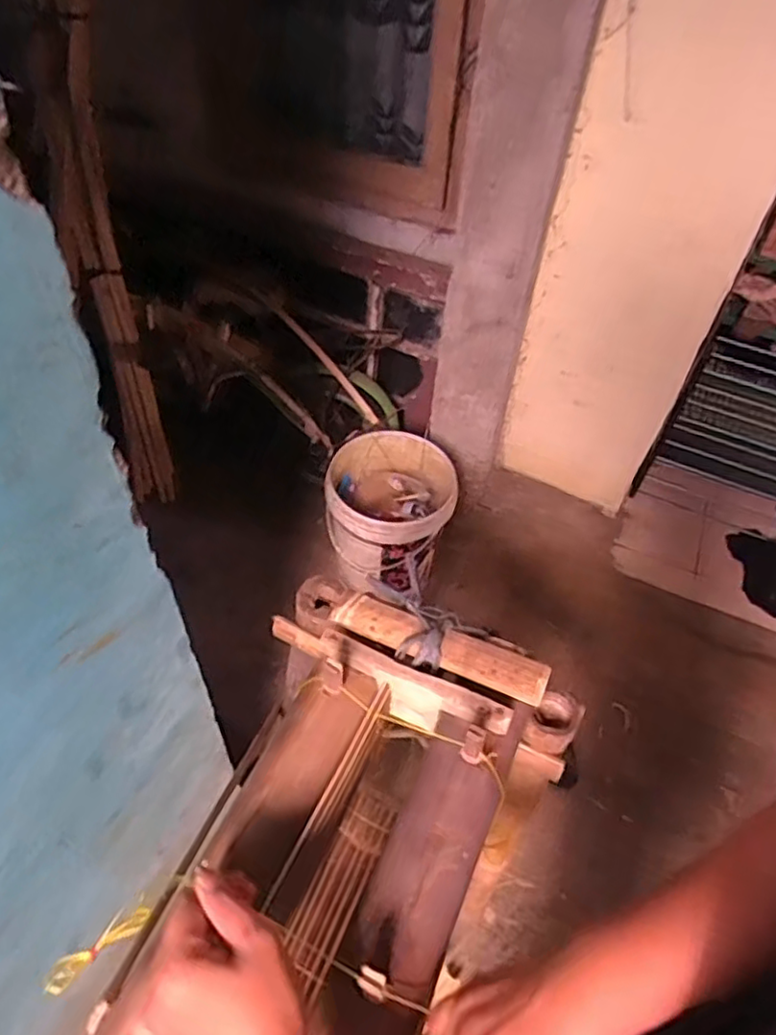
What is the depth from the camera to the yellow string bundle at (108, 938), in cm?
55.9
